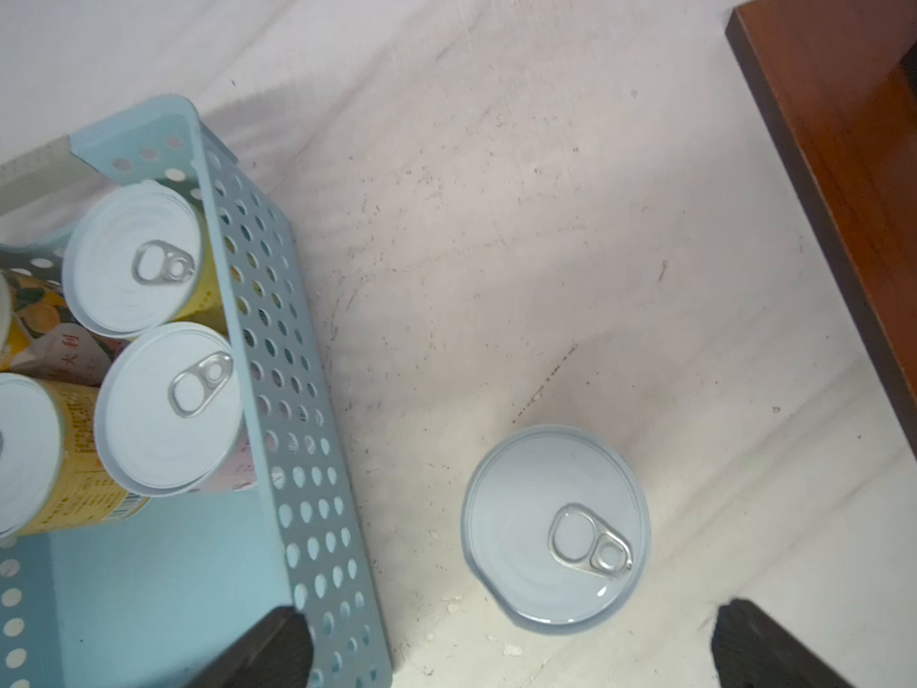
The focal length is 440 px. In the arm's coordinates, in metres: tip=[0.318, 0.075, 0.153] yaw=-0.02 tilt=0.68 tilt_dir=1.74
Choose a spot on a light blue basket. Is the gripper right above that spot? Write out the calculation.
Light blue basket: at (137, 595)
Going straight down, the gripper lands at: (540, 559)
Offset right in the image ≈ -0.239 m
Offset up in the image ≈ -0.036 m
Image right, in the arm's axes = (cos(yaw), sin(yaw)) = (cos(-0.02), sin(-0.02)) = (1.000, -0.020)
Image up, in the arm's axes = (-sin(yaw), cos(yaw)) = (0.020, 1.000)
Move = offset right × image right + offset up × image up = -0.239 × (1.000, -0.020) + (-0.036) × (0.020, 1.000) = (-0.240, -0.031) m
Goal = tip + move = (0.318, 0.075) + (-0.240, -0.031) = (0.078, 0.044) m
Distance to move = √((-0.240)² + (-0.031)²) = 0.242 m
Lined up (within 0.02 m)? 0.242 ≥ 0.02, so no
